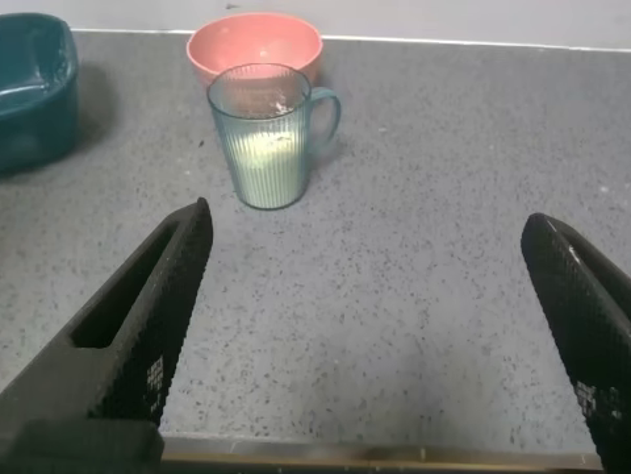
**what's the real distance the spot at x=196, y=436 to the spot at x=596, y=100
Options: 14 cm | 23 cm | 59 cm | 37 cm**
59 cm

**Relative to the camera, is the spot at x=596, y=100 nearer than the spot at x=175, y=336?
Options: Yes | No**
No

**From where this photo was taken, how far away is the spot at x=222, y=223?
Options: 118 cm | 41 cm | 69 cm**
41 cm

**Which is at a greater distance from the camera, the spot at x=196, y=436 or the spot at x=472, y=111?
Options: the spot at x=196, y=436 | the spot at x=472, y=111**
the spot at x=472, y=111

